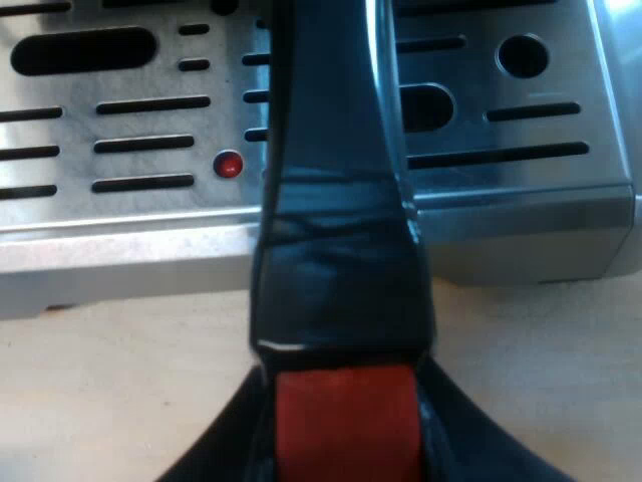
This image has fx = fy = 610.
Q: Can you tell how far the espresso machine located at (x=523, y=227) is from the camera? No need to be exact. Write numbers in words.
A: Twenty-one centimetres.
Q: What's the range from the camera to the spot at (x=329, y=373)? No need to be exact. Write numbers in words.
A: Nine centimetres.
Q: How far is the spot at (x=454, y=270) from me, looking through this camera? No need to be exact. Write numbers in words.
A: Twenty-four centimetres.
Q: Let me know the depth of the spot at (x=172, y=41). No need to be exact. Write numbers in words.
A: Twenty-four centimetres.
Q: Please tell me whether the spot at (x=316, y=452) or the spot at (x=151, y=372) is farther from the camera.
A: The spot at (x=151, y=372).
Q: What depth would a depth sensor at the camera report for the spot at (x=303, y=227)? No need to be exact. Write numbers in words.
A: Nine centimetres.
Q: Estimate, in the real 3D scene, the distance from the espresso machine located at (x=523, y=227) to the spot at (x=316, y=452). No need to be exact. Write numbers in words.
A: Fifteen centimetres.
